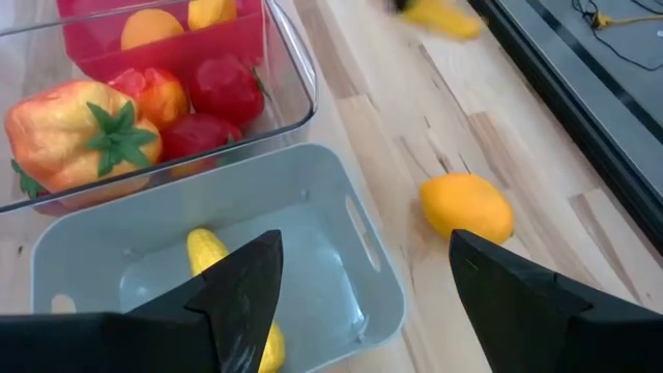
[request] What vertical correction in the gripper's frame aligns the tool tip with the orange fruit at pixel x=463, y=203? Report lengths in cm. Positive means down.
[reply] 4.3
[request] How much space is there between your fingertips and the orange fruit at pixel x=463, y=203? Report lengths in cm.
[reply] 17.0
